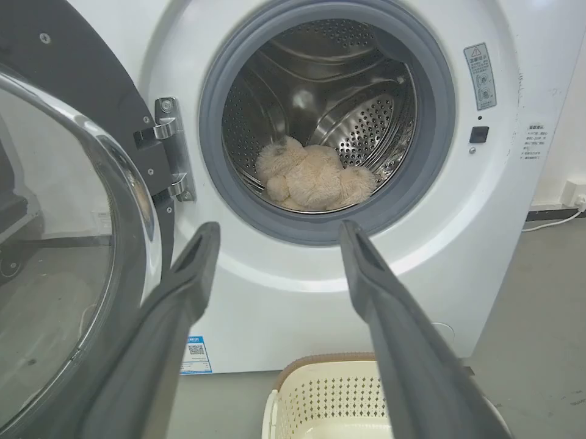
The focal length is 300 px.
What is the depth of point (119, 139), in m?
0.299
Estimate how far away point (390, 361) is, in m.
0.064
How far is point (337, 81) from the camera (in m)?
0.490
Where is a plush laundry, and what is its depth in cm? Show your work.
Location: (311, 178)
Edge pixels: (256, 164), (372, 193)
Span in the image = sqrt((372 - 256)**2 + (193 - 164)**2) = 120 px
Real span ~ 21.1 cm
Distance = focal length * real span / span in the image = 300 * 21.1 / 120 = 52.8 cm
